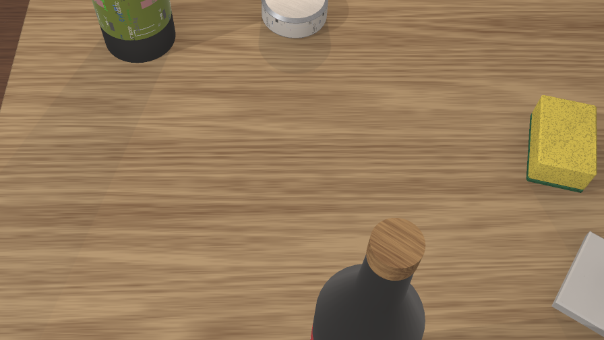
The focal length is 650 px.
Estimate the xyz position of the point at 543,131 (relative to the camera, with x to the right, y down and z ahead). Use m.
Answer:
(0.267, -0.042, 0.715)

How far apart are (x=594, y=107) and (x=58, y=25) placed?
2.162ft

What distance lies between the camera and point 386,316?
0.397 meters

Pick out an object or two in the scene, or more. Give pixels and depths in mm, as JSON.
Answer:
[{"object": "sponge", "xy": [562, 144], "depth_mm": 707}]

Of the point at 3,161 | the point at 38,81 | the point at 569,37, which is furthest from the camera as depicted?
the point at 569,37

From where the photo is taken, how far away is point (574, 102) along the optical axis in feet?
2.425

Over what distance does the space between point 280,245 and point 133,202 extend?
0.165 meters

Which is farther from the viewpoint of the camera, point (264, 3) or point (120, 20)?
point (264, 3)

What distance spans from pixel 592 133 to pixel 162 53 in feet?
1.683

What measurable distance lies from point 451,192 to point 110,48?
0.443 metres

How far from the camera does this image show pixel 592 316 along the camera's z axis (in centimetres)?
63.2

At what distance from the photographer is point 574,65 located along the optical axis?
82.3cm

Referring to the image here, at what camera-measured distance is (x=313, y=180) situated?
2.357 ft

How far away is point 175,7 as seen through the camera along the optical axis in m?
0.850

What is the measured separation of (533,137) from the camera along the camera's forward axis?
737 millimetres

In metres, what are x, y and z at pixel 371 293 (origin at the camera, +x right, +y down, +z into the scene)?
(0.041, 0.072, 0.379)

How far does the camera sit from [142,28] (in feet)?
2.467

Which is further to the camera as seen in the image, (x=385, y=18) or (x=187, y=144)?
(x=385, y=18)
